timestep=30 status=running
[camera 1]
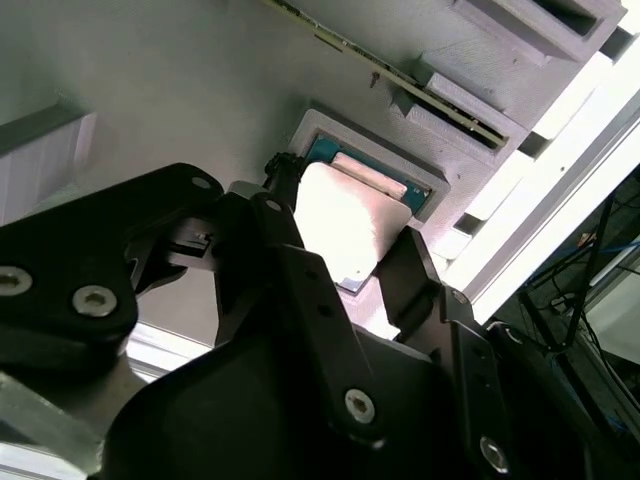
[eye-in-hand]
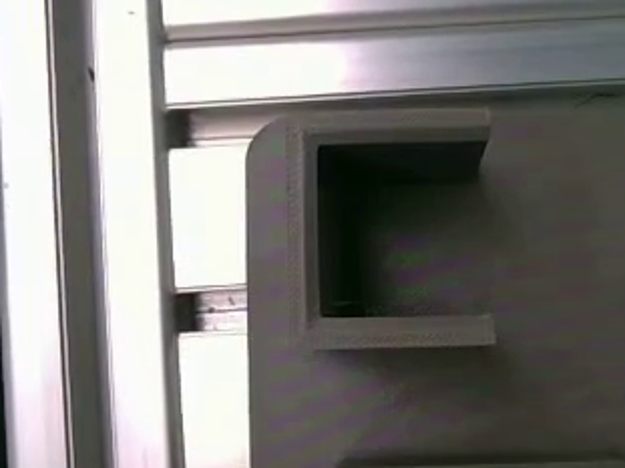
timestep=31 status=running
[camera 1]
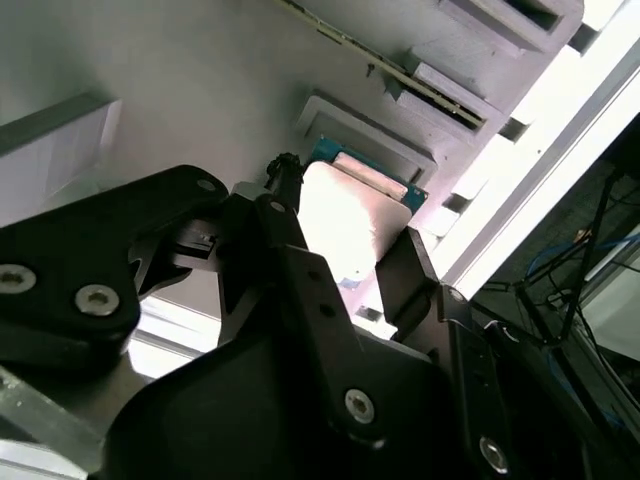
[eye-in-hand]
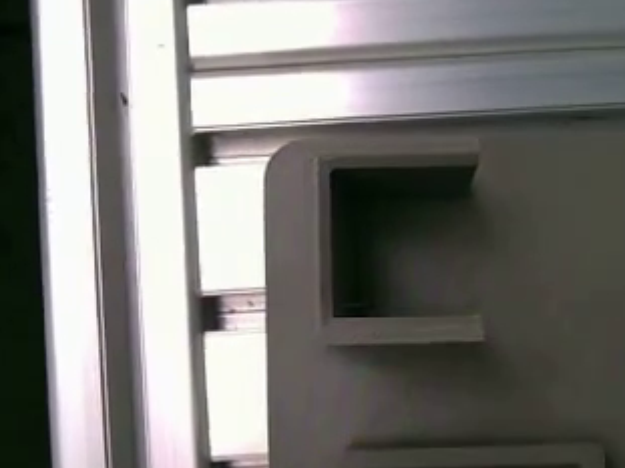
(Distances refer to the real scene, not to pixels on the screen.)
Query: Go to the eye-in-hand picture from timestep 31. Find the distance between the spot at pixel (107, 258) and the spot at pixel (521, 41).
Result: approx. 11.4 cm
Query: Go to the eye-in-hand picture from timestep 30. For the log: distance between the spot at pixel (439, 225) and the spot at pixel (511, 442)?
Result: approx. 4.8 cm
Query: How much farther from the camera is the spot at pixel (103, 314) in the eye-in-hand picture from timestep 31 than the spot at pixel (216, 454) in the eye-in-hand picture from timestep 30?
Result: 2.7 cm
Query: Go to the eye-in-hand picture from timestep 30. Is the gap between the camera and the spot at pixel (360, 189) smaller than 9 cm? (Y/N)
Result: N
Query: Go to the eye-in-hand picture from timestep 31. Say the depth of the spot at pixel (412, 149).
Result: approx. 15.0 cm
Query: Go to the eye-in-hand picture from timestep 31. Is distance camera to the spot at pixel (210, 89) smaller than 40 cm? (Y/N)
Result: Y
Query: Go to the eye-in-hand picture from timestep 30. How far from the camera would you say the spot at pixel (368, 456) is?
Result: approx. 16.2 cm
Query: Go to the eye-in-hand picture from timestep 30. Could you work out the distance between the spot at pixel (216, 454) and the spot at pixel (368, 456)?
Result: approx. 3.4 cm
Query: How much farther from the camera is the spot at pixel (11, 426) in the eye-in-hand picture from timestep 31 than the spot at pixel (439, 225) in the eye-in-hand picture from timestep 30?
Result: 89.6 cm
